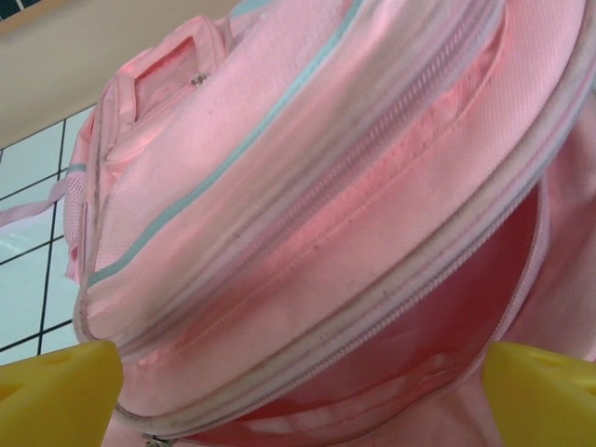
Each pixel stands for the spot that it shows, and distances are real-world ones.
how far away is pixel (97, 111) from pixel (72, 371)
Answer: 302 millimeters
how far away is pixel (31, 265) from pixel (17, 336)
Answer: 73 millimeters
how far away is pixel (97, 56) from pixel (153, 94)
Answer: 237 millimeters
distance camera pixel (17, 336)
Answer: 330 millimeters
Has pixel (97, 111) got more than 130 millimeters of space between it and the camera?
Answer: yes
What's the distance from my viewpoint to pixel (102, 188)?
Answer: 258 millimeters
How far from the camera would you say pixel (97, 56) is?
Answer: 462 millimeters
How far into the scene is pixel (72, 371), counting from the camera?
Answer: 77 millimeters
